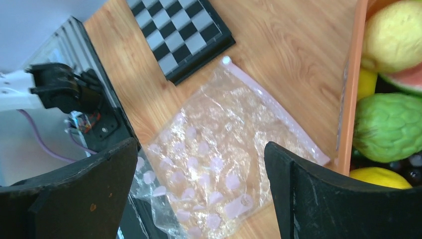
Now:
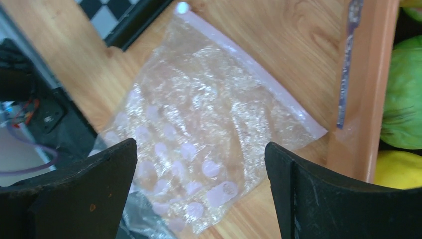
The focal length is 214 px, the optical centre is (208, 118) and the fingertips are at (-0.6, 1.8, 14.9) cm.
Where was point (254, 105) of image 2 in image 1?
[273, 134]
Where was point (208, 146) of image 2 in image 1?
[231, 164]
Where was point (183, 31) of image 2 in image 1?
[224, 76]
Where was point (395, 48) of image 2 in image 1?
[371, 94]
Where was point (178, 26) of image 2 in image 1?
[221, 72]
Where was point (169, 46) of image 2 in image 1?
[212, 85]
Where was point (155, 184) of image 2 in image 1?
[183, 191]
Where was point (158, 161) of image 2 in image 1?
[188, 172]
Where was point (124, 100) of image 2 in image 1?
[169, 121]
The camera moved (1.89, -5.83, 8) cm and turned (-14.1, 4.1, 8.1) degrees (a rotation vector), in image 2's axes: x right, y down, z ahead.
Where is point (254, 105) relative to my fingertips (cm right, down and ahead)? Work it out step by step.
Same point in image 1: (273, 134)
Lens distortion: small
Without the rotation = (273, 134) rotated by (14.1, -4.1, -8.1) degrees = (255, 73)
Parallax in y = 73 - 105 = -32 px
Pixels from centre = 73 - 118 = -45 px
Depth = (focal length * move down - pixels from centre * move ahead) / parallax = (214 * (-5.83) - (-45) * 8) / (-32) = (-1247.62 - (-360)) / (-32) = -887.62 / (-32) = 27.7 cm
Right of the camera = (x - centre x) * depth / focal length = (254 - 208) * 27.7 / 214 = 6.0 cm
Down from the camera = (y - centre y) * depth / focal length = (105 - 118) * 27.7 / 214 = -1.7 cm
Offset = (right, down, depth) - fingertips = (6.0, -1.7, 27.7) - (-0.6, 1.8, 14.9) = (6.6, -3.5, 12.8) cm
Between the fingers? no
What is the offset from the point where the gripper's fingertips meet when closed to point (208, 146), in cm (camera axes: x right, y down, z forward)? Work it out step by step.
Same point in image 1: (231, 164)
Lens distortion: small
Without the rotation = (231, 164) rotated by (14.1, -4.1, -8.1) degrees = (218, 108)
Parallax in y = 108 - 146 = -38 px
Pixels from centre = 108 - 118 = -10 px
Depth = (focal length * move down - pixels from centre * move ahead) / parallax = (214 * (-5.83) - (-10) * 8) / (-38) = (-1247.62 - (-80)) / (-38) = -1167.62 / (-38) = 30.7 cm
Right of the camera = (x - centre x) * depth / focal length = (208 - 208) * 30.7 / 214 = 0.0 cm
Down from the camera = (y - centre y) * depth / focal length = (146 - 118) * 30.7 / 214 = 4.0 cm
Offset = (right, down, depth) - fingertips = (0.0, 4.0, 30.7) - (-0.6, 1.8, 14.9) = (0.6, 2.2, 15.8) cm
Between the fingers? no
